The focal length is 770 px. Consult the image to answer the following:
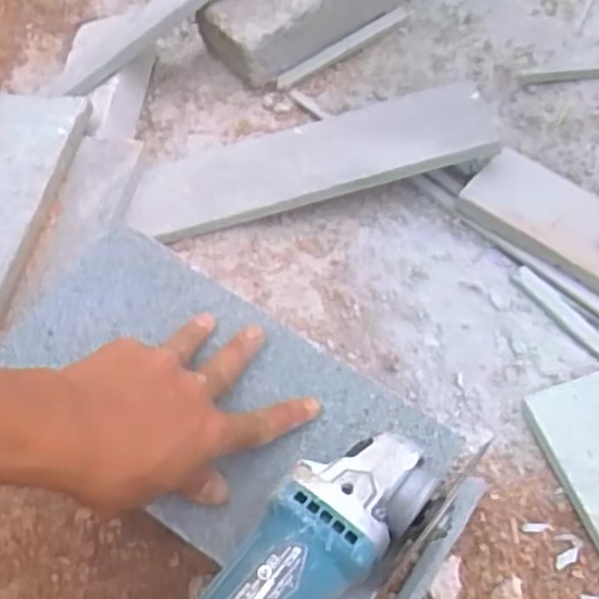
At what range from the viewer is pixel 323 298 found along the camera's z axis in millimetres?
608

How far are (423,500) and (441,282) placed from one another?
24.7 cm

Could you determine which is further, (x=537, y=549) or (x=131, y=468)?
(x=537, y=549)

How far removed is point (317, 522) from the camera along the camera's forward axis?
0.388 meters

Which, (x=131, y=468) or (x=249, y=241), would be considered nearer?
(x=131, y=468)

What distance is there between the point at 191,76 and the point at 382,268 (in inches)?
12.01

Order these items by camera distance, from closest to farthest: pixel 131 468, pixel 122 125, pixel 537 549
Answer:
pixel 131 468 → pixel 537 549 → pixel 122 125

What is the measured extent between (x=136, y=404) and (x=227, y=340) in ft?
0.396

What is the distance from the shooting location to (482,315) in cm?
61.0

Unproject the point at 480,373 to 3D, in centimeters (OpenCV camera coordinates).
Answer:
(13.7, 5.7, 58.5)

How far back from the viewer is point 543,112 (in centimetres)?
71.4

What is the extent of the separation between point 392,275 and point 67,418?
32.9 centimetres

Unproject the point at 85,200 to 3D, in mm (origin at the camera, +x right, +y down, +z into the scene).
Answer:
(-181, -84, 655)

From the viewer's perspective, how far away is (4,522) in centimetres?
51.3

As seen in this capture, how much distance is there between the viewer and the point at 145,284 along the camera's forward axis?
53.1cm

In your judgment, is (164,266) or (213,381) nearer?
(213,381)

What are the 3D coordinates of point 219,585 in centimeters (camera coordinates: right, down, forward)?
(-4.0, 14.3, 38.0)

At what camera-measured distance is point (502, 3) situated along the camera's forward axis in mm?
784

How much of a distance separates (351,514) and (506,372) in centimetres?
23.9

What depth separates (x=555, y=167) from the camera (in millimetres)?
678

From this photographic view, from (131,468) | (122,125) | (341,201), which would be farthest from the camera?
(122,125)

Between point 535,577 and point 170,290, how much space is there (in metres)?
0.313

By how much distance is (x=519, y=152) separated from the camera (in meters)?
0.672
